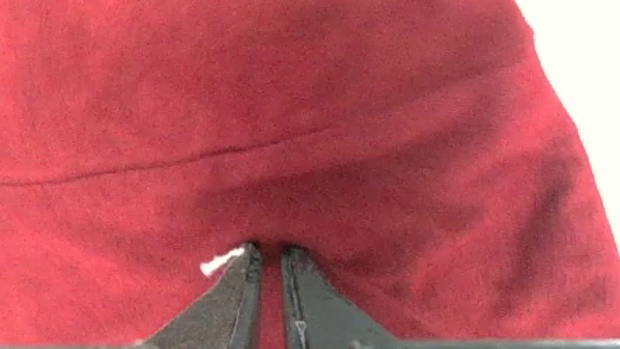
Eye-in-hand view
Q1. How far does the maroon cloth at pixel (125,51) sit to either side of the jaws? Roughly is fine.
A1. Left by 4 cm.

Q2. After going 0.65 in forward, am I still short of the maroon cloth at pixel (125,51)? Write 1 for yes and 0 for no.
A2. 1

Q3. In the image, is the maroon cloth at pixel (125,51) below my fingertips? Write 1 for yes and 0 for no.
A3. 0.

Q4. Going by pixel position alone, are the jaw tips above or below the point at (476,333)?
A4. Above.

